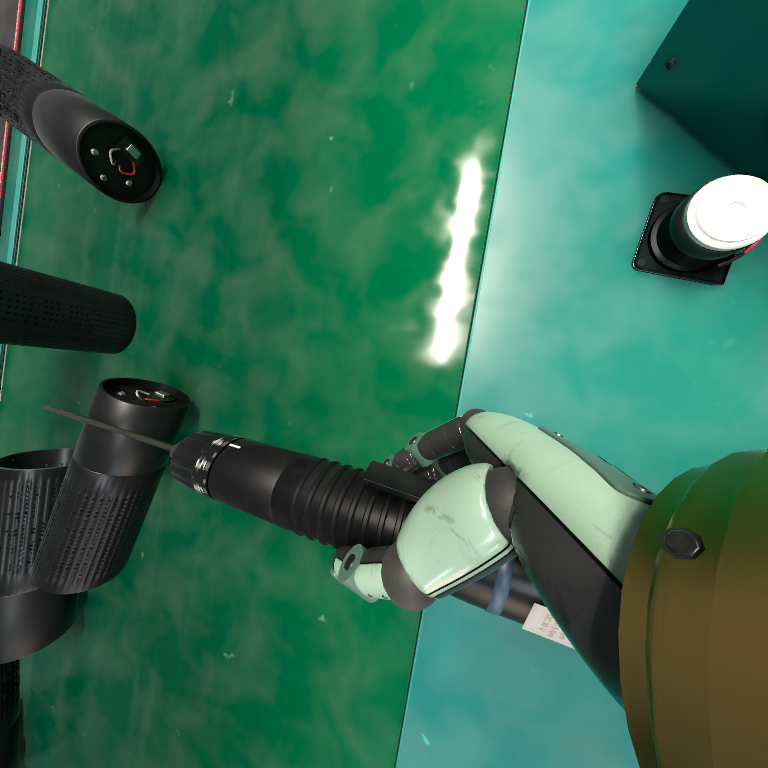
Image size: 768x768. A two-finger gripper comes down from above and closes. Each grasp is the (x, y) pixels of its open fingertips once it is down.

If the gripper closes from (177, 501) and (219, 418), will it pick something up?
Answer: No

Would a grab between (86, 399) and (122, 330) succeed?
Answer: No

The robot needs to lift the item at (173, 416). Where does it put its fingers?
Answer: [[126, 443], [161, 377]]

